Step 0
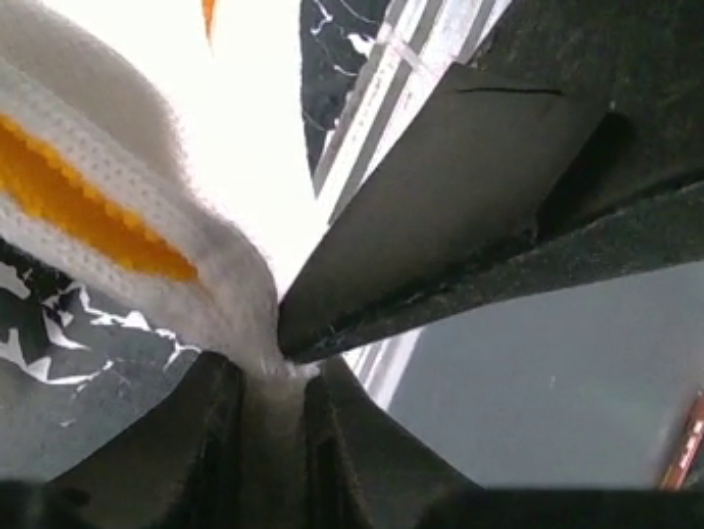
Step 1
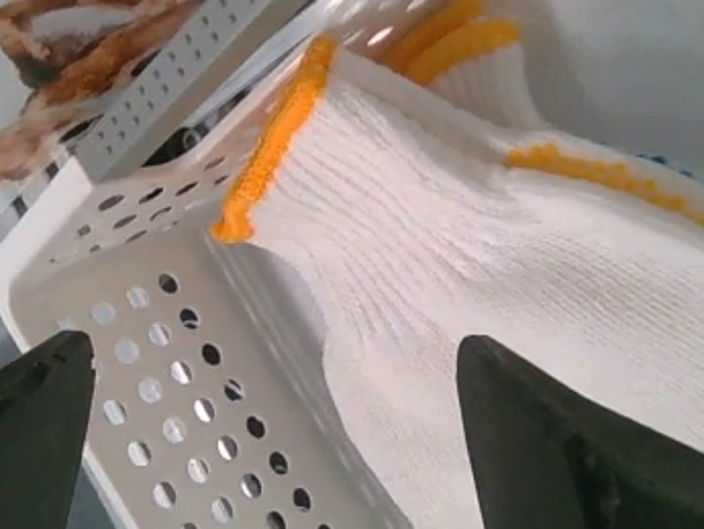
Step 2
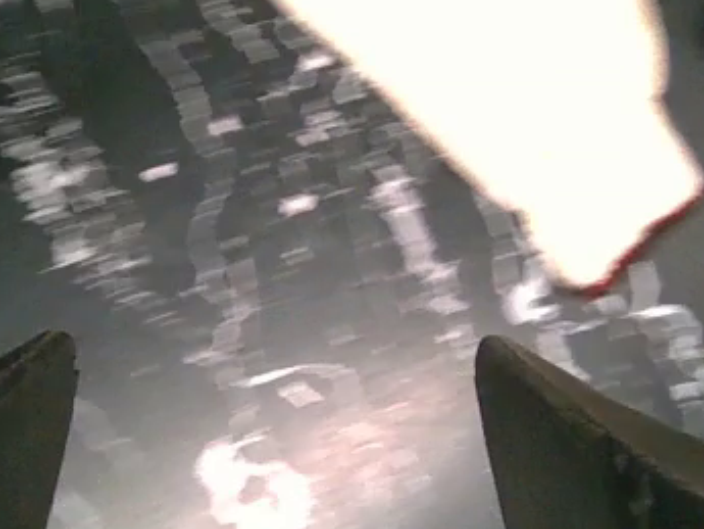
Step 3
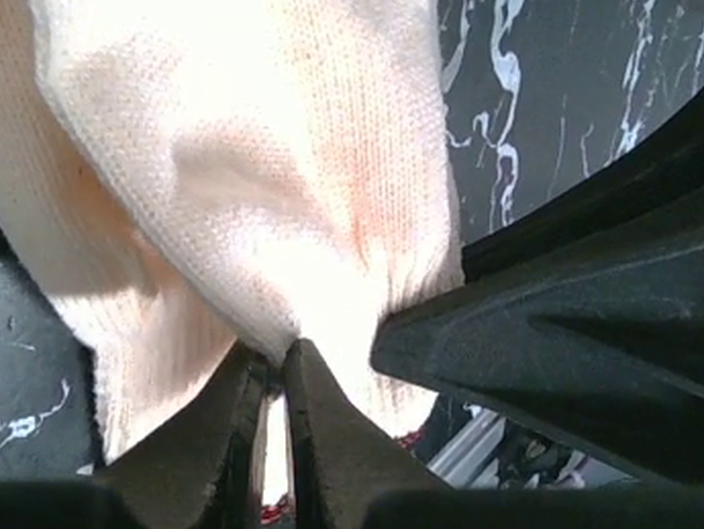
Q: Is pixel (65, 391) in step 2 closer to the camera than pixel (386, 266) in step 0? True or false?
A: False
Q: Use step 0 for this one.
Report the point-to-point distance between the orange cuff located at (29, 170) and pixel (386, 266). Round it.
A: ~0.06 meters
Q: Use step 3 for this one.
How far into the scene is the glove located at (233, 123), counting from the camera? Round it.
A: ~0.14 meters
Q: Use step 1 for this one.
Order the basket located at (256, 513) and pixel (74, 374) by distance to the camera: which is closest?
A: Pixel (74, 374)
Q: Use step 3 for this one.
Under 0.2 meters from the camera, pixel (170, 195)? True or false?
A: True
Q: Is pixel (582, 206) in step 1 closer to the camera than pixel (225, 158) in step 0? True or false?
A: False
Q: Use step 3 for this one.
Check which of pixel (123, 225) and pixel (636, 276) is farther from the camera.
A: Pixel (636, 276)
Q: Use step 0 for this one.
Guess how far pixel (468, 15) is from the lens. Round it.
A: ~0.32 meters
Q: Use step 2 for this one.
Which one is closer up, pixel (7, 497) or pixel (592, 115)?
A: Pixel (7, 497)
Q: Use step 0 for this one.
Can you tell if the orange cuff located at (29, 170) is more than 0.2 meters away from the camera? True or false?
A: False
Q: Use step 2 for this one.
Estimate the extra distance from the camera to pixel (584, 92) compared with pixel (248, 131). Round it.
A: ~0.06 meters
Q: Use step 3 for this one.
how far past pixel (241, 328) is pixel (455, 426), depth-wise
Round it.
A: ~0.23 meters
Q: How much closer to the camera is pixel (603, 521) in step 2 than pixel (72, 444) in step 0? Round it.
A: 0.13 meters
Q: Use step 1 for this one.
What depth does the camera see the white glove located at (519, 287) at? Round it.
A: ~0.21 meters
